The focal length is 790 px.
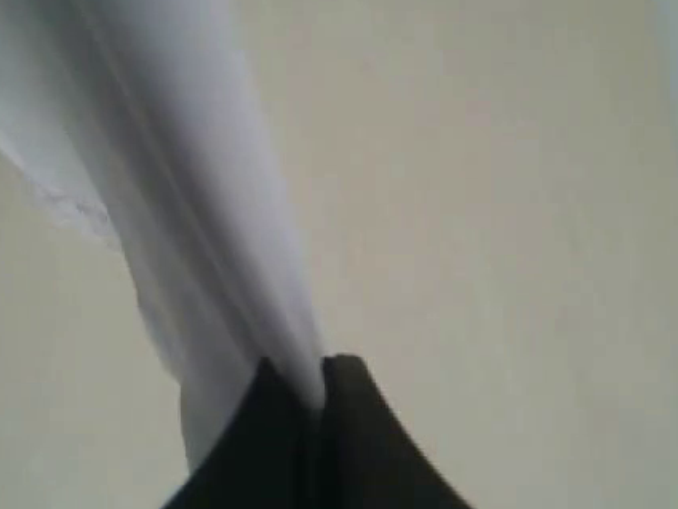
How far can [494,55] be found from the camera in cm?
44.1

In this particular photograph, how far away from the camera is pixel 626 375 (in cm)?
54.1

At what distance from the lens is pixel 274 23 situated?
37.0cm

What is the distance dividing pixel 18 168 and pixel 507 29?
273mm

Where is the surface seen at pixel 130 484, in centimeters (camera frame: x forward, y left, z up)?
(37.5, 9.8, -10.7)

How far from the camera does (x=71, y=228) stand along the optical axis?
1.115 feet

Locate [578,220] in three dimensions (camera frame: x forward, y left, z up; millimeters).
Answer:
(495, -148, 22)

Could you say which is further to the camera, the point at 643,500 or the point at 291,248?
the point at 643,500

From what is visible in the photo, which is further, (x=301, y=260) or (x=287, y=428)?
(x=301, y=260)

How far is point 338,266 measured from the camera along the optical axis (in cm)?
41.2

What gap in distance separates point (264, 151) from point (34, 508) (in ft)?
0.624

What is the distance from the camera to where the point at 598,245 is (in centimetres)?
50.8

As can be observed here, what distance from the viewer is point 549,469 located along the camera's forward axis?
1.699 feet

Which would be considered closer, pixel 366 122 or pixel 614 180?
pixel 366 122

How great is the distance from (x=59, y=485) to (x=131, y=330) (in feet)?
0.244

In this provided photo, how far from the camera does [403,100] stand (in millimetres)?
415
